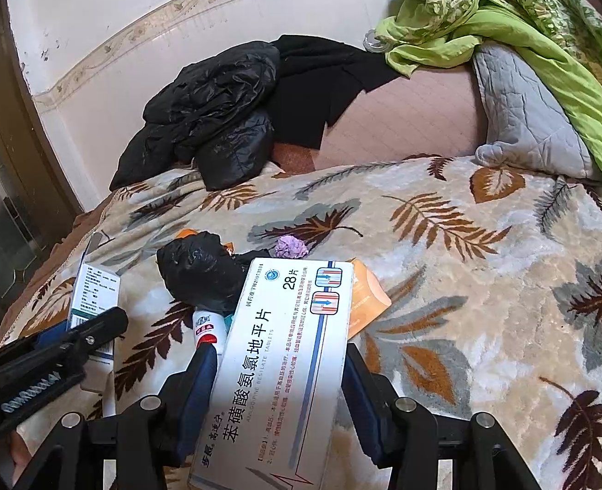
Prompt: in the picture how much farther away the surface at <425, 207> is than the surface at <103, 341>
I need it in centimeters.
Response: About 20.9 centimetres

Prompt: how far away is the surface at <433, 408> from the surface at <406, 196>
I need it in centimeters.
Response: About 29.2 centimetres

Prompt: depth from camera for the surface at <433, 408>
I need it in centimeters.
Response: About 14.6 centimetres

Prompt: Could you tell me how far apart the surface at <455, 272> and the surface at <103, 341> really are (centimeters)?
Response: About 28.5 centimetres

